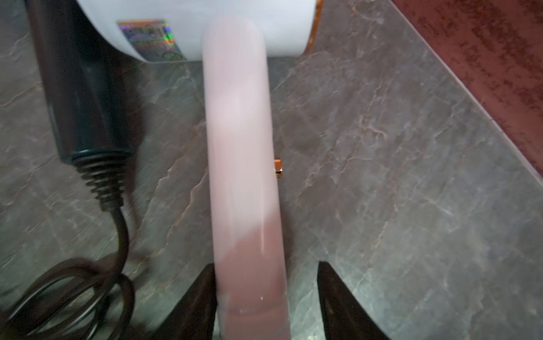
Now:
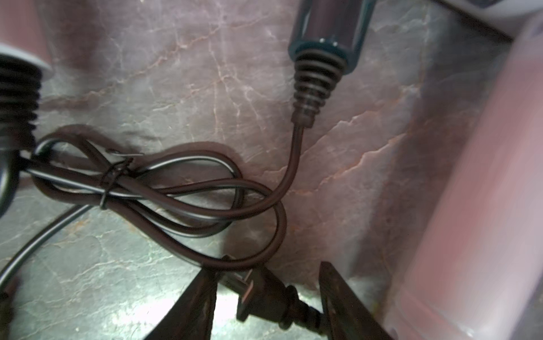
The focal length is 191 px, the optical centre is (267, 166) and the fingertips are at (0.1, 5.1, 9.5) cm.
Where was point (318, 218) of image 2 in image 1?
[179, 265]
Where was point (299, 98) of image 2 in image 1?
[98, 192]
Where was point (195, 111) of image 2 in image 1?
[38, 246]
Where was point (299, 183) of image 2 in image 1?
[150, 248]
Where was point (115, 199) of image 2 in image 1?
out of view
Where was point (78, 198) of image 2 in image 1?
out of view
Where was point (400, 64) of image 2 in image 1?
[184, 112]
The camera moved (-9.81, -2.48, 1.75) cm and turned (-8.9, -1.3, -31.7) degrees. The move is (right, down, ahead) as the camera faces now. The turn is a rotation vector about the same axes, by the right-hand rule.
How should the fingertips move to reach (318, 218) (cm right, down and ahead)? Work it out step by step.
In image 1: (179, 265)
Lens distortion: small
Without the rotation = (179, 265) rotated by (8.9, 1.3, 31.7) degrees = (159, 175)
Disparity in x = 159 − 318 = -159 px
Pixels from centre = 159 − 267 = -108 px
Depth = (focal length × move right − pixels from centre × move ahead) / disparity = (191 × (-9.81) − (-108) × 1.75) / (-159) = (-1873.71 − (-189)) / (-159) = -1684.71 / (-159) = 10.6 cm
Right of the camera ≈ 2.8 cm
Down from the camera ≈ 2.7 cm
Offset = (right, down, depth) − fingertips = (2.8, 2.7, 10.6) − (0.1, 5.1, 9.5) = (2.7, -2.4, 1.1) cm
Is that point where the fingertips would close? no
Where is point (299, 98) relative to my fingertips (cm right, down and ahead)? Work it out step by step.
In image 1: (98, 192)
Lens distortion: small
Without the rotation = (98, 192) rotated by (8.9, 1.3, 31.7) degrees = (120, 71)
Disparity in x = 120 − 299 = -179 px
Pixels from centre = 120 − 267 = -147 px
Depth = (focal length × move right − pixels from centre × move ahead) / disparity = (191 × (-9.81) − (-147) × 1.75) / (-179) = (-1873.71 − (-257.25)) / (-179) = -1616.46 / (-179) = 9.0 cm
Right of the camera ≈ 1.5 cm
Down from the camera ≈ -3.0 cm
Offset = (right, down, depth) − fingertips = (1.5, -3.0, 9.0) − (0.1, 5.1, 9.5) = (1.4, -8.1, -0.5) cm
Is that point where the fingertips would close? no
